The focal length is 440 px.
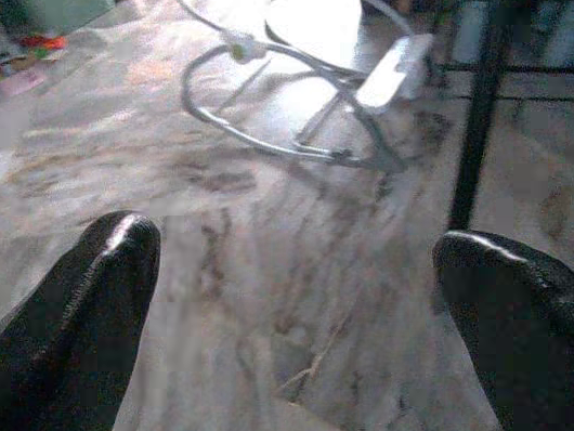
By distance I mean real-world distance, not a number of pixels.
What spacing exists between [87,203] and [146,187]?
5.63 inches

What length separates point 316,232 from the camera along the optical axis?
93.1cm

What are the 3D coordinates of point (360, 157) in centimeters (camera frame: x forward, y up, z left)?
(100.9, 13.4, -16.7)

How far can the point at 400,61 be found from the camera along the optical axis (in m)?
1.017

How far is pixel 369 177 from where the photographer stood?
1.028m

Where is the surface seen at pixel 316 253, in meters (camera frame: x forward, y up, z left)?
(0.895, -0.078, -0.060)

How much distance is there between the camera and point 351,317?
80.4cm

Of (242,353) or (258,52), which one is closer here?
(242,353)

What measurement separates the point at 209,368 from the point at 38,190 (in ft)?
2.169

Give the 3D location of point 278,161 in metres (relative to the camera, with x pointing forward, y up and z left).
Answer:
(1.078, 0.133, 0.021)

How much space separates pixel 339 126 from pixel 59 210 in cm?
72.4

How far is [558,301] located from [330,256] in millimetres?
827

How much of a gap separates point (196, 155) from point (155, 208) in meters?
0.194

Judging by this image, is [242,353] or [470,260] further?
[242,353]

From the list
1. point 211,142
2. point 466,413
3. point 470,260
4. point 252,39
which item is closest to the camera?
point 470,260

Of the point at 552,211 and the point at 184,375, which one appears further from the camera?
the point at 552,211

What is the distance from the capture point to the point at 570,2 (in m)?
1.156

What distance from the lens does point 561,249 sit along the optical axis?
0.870 m

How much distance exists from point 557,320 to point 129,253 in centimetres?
7.0

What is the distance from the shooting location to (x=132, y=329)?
0.084 m

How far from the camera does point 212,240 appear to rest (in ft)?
3.047

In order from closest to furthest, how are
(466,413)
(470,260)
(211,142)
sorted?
1. (470,260)
2. (466,413)
3. (211,142)

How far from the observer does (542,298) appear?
0.231 feet
